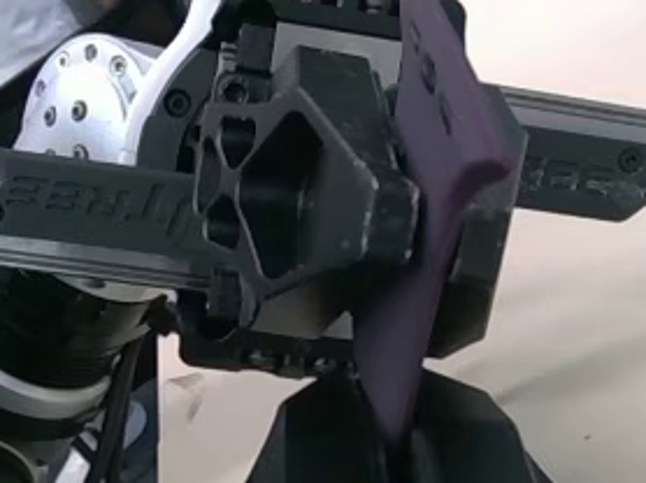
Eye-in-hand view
Question: How far back from the lens is the dark purple strap at (440, 189)?
Answer: 2.9 inches

Question: How far is point (98, 398) beyond point (359, 412) as seen from the camera?
Answer: 9.0 inches

Question: How far away does point (598, 470) sit from the point where this was shot?
Answer: 10.8 inches

Question: How far back from the lens is point (310, 409)?
Answer: 3.3 inches

Question: Estimate the distance that separates the dark purple strap at (440, 189) and point (98, 398).
Answer: 10.2 inches

Question: How far back from the lens is point (194, 440)?
Answer: 15.4 inches

Question: distance camera point (189, 337)
Answer: 5.9 inches

